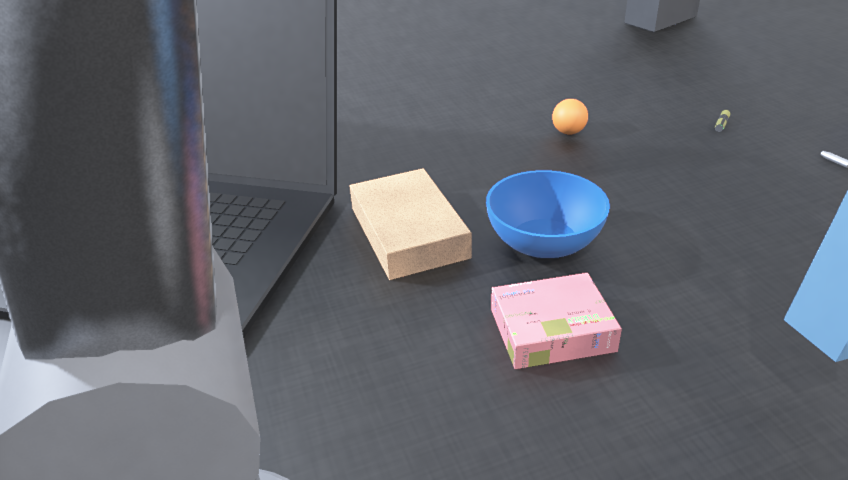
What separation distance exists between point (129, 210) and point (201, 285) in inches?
2.00

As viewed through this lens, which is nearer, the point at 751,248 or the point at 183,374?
the point at 183,374

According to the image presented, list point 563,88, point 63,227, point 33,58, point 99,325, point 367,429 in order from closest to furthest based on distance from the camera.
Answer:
point 33,58 → point 63,227 → point 99,325 → point 367,429 → point 563,88

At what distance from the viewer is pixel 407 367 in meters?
0.530

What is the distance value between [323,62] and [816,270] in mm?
479

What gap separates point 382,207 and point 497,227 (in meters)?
0.120

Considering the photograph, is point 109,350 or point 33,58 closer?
point 33,58

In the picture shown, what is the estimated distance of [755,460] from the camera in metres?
0.448

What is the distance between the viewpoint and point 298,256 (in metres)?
0.650

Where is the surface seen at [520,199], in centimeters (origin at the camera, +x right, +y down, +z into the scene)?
(9.8, -4.1, 67.7)

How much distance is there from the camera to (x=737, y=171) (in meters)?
0.742

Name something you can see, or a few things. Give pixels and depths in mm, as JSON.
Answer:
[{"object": "box", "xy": [410, 223], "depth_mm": 636}]

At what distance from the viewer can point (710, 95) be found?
35.47 inches

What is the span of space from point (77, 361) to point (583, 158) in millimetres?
646

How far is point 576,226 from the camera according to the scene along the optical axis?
65.9 centimetres

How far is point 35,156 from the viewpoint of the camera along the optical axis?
0.618 feet

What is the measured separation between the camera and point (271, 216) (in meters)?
0.690

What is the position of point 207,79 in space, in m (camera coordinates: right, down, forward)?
(-0.233, -0.173, 0.721)
